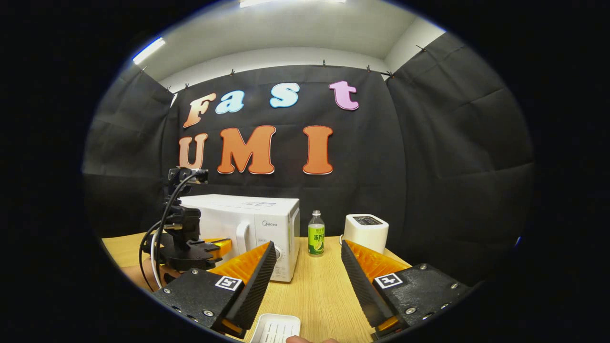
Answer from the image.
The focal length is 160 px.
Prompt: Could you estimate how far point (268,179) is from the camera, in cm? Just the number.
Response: 77.4

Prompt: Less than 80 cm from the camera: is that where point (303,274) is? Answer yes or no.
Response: Yes

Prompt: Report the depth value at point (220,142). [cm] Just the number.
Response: 78.4

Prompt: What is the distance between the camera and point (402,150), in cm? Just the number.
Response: 75.7

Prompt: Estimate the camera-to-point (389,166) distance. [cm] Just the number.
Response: 75.7

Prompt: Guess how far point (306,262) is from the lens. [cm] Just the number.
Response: 44.4

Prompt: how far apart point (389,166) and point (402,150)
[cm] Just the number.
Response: 16.0

